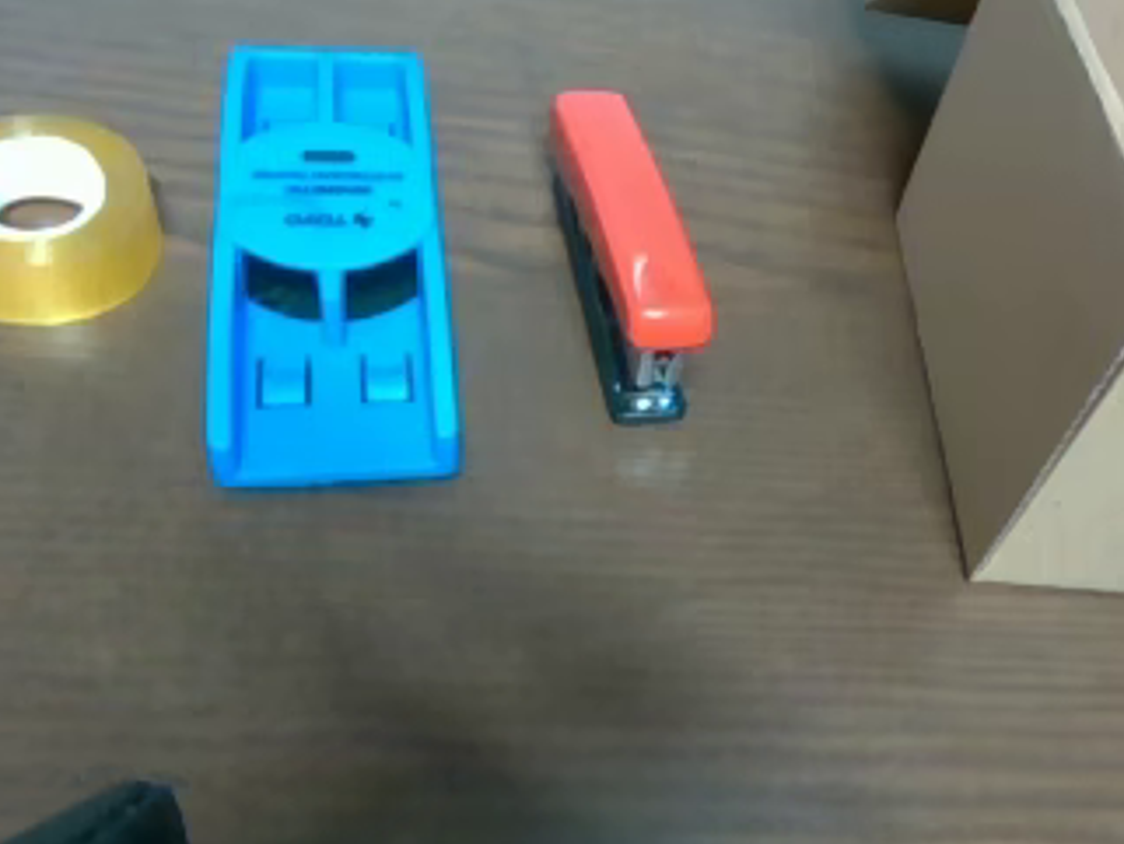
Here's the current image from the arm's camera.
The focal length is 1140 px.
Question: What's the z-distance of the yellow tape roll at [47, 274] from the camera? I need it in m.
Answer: Approximately 0.258 m.

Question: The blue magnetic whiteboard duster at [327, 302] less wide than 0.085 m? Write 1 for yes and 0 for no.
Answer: 1

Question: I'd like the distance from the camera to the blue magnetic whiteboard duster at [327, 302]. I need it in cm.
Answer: Approximately 26.1 cm.

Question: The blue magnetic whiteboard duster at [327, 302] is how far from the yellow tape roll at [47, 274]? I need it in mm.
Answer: 64 mm or so.

